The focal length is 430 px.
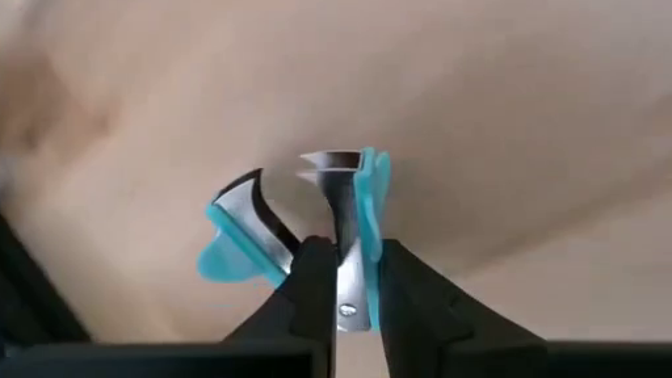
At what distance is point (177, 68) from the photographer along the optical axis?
123 mm

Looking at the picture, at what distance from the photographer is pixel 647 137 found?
96 mm

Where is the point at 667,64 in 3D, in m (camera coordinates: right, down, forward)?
(0.069, -0.026, 0.091)

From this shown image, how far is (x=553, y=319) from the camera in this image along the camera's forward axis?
0.116 meters

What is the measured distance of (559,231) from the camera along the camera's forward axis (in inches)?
4.26

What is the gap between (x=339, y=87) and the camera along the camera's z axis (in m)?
0.112

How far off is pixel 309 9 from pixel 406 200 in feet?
0.183

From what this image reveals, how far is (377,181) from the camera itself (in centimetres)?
10.4

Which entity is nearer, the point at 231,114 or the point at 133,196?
the point at 231,114

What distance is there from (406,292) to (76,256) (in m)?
0.142

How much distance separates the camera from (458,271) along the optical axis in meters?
0.119

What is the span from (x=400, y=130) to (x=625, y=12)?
0.053 metres

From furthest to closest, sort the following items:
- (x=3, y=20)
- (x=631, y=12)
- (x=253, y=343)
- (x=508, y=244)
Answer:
(x=3, y=20) → (x=508, y=244) → (x=631, y=12) → (x=253, y=343)

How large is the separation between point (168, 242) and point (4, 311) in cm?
7.4

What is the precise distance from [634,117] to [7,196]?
208 mm

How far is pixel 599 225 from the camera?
0.105m

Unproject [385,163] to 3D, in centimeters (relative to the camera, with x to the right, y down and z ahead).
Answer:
(1.2, -0.7, 10.9)

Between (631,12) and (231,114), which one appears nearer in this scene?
(631,12)

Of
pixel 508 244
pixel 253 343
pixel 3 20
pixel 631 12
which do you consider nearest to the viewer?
pixel 253 343

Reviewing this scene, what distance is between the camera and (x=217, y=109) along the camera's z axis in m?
0.124

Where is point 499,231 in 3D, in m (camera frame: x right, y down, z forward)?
(0.043, 0.011, 0.112)

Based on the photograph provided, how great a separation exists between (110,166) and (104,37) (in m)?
0.042

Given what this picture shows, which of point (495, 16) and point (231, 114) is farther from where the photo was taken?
point (231, 114)
